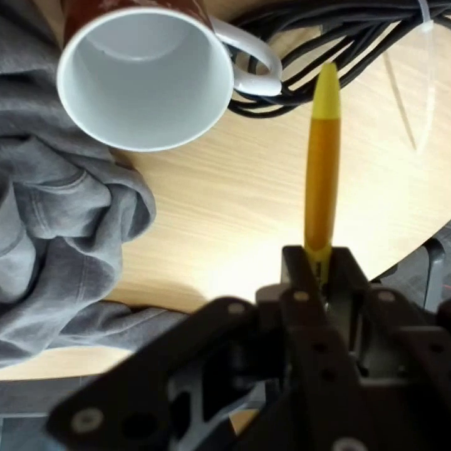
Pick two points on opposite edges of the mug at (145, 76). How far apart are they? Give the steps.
Actual size ≈ 13.1 cm
Edges: (56, 76), (280, 76)
Apparent size = 280 - 56 = 224 px
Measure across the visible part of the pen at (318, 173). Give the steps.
Actual size ≈ 1.1 cm
Edges: (306, 173), (338, 175)
Apparent size = sqrt((338 - 306)^2 + (175 - 173)^2) = 32 px
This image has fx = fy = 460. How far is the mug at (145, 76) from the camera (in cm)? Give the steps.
Depth = focal length * actual size / apparent size = 460 * 13.1 / 224 = 26.9 cm
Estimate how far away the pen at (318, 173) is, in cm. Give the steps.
Depth = focal length * actual size / apparent size = 460 * 1.1 / 32 = 15.8 cm
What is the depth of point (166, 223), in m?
0.51
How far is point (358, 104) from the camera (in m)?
0.43
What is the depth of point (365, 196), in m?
0.55
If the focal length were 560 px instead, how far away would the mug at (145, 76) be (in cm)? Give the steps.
Depth = focal length * actual size / apparent size = 560 * 13.1 / 224 = 32.8 cm
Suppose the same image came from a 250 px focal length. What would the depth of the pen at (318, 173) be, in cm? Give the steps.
Depth = focal length * actual size / apparent size = 250 * 1.1 / 32 = 8.6 cm
